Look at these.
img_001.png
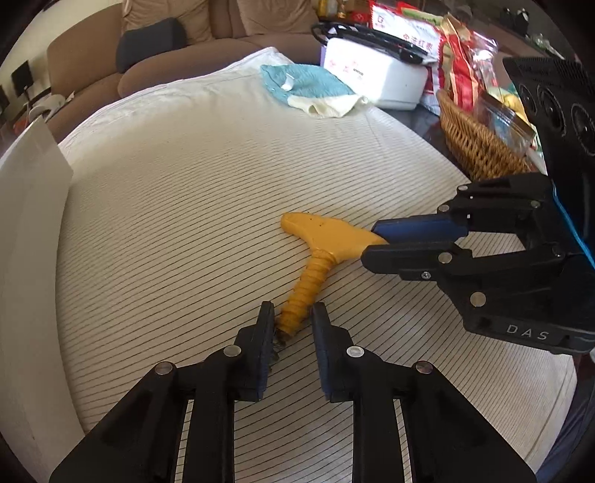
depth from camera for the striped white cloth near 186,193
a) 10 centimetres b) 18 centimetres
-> b
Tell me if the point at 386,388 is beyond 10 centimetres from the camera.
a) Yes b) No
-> b
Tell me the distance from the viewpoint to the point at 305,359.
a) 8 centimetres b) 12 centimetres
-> b
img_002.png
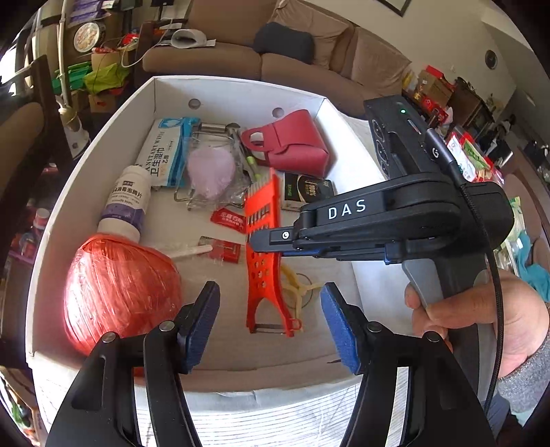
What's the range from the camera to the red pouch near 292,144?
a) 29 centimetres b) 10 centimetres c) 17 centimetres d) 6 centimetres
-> a
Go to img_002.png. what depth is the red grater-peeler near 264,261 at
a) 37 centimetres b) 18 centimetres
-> b
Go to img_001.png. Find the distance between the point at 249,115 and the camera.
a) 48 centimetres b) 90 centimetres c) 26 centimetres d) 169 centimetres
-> c
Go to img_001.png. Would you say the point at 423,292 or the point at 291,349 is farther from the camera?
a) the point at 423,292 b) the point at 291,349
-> a
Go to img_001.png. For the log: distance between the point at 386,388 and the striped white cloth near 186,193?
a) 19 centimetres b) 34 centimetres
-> a
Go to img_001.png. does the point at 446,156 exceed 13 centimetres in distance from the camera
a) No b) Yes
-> b
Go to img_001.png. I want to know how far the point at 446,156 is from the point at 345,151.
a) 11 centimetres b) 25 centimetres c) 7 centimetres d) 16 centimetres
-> d
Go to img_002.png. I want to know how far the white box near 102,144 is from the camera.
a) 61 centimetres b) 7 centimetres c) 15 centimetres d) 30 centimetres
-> c
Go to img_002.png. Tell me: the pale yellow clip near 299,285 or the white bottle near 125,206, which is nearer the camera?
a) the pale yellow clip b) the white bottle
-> b
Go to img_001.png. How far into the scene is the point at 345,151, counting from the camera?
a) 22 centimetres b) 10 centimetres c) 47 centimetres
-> a
